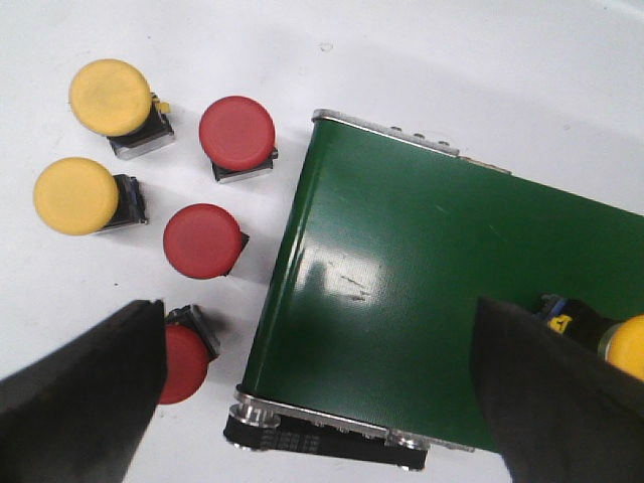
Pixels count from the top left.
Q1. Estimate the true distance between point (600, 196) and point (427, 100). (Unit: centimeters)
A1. Roughly 14.4 cm.

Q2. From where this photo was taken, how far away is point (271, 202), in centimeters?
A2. Roughly 32.7 cm.

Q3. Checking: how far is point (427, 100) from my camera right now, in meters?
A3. Roughly 0.345 m.

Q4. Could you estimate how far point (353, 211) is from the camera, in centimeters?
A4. Roughly 26.8 cm.

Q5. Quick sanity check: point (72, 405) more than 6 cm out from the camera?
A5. Yes.

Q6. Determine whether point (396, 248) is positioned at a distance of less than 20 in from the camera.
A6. Yes.

